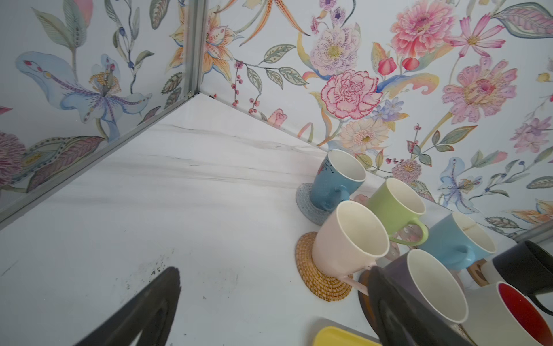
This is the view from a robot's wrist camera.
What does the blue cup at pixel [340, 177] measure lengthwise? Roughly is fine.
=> 5 in
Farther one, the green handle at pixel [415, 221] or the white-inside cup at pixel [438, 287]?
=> The green handle
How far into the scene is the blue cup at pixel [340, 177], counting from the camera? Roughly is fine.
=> 14 in
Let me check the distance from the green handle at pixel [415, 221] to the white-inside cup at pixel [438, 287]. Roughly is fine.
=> 4 in
